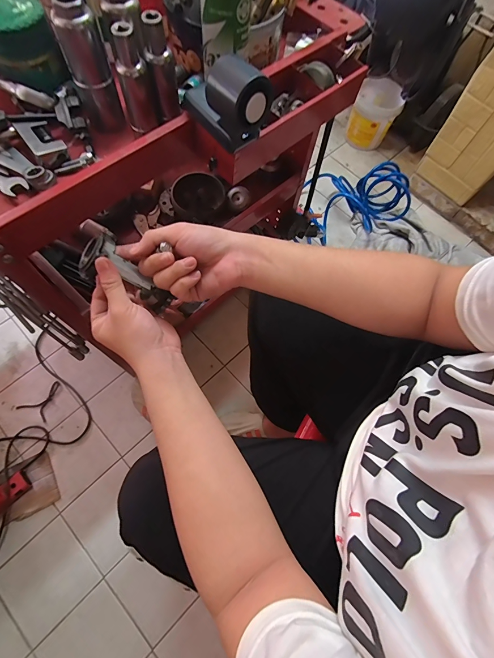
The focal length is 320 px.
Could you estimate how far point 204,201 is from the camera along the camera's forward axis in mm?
846

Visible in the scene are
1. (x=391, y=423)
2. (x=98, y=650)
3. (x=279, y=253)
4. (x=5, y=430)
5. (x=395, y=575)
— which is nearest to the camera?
(x=395, y=575)

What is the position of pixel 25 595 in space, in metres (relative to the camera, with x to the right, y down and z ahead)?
(-0.562, 0.677, 0.811)

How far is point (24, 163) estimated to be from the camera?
0.452 meters

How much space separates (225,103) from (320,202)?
108.7cm

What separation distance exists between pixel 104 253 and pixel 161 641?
0.977 m

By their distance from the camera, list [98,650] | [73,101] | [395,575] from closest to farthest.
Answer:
1. [395,575]
2. [73,101]
3. [98,650]

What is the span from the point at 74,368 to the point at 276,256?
908mm

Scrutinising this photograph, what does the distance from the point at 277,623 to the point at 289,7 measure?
79.2 cm

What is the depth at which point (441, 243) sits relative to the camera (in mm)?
1254

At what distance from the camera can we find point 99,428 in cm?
96.7

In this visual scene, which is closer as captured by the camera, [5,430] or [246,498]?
[246,498]

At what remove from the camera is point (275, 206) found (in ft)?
3.405

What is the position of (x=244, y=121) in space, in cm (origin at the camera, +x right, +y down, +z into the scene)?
(-0.3, -24.3, 37.3)

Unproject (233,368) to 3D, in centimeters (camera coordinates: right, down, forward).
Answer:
(-4.4, 12.9, 104.9)

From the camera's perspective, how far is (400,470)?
0.276m

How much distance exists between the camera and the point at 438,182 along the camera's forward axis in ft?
4.373

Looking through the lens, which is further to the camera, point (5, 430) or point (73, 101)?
point (5, 430)

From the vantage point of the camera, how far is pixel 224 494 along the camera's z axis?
1.050ft

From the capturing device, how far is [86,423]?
0.970 meters

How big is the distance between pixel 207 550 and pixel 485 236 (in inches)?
61.81

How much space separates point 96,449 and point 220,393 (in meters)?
0.399

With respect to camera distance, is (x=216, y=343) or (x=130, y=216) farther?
(x=216, y=343)
